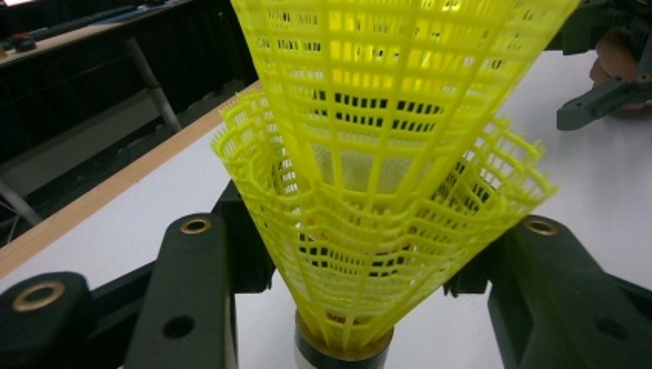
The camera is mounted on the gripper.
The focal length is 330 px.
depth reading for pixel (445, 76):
5cm.
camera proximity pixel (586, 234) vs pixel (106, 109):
Pixel (586, 234).
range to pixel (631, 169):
26cm.
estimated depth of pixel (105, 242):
31cm.
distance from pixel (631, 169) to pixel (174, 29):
234cm.
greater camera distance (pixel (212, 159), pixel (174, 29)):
Pixel (174, 29).
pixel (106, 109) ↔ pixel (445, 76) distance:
191cm.
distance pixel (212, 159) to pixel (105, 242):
14cm.
